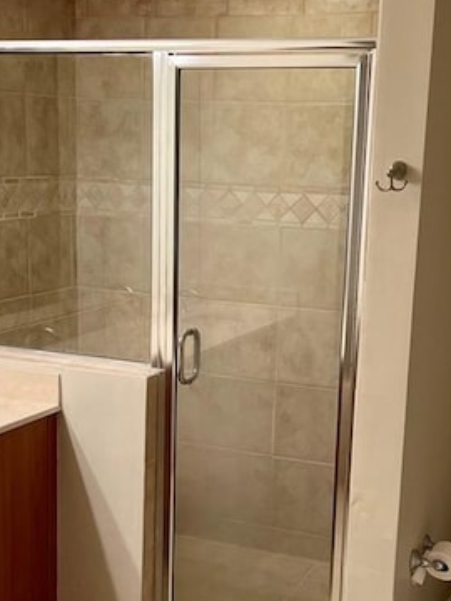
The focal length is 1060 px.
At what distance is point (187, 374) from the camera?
3.44 m

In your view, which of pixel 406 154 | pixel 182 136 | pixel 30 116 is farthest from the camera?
pixel 30 116

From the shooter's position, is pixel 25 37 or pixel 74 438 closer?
pixel 74 438

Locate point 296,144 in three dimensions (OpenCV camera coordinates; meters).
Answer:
(0.22, -0.49, 3.38)

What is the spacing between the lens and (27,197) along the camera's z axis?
3.97 meters

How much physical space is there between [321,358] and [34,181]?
134cm

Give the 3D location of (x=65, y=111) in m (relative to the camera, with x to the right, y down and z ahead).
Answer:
(-0.58, -0.69, 3.94)

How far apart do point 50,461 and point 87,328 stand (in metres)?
0.50

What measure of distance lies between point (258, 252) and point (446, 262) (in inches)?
26.7

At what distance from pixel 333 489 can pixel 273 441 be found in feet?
1.18

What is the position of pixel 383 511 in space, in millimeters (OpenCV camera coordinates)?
(444, 595, 2952)

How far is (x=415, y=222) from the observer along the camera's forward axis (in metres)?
2.79

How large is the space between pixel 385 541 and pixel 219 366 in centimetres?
89

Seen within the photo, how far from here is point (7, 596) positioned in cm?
320

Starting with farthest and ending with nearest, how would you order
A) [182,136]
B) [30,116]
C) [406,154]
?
[30,116] → [182,136] → [406,154]

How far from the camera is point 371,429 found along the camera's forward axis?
115 inches

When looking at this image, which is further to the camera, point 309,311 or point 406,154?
point 309,311

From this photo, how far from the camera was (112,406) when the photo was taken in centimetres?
328

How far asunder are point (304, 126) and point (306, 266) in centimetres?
45

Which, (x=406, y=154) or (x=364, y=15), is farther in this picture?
(x=364, y=15)

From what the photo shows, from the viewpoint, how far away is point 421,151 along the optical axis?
276cm

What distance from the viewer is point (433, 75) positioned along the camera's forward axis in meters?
2.75

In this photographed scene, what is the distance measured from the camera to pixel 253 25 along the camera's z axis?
13.1 feet
